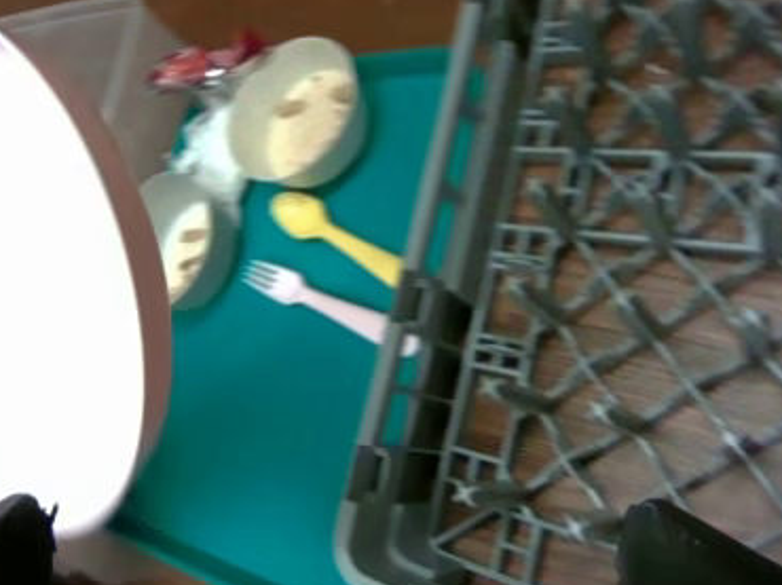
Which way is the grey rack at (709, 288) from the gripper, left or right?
Right.
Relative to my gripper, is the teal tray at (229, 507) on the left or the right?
Left.
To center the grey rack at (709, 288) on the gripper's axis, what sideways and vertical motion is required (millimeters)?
Right: 197 mm, down: 82 mm.
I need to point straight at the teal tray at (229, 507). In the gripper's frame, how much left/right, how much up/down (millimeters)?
Left: 80 mm, down: 293 mm.
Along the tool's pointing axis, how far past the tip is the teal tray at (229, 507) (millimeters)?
321 mm.
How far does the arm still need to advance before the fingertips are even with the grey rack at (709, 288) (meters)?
0.257 m.
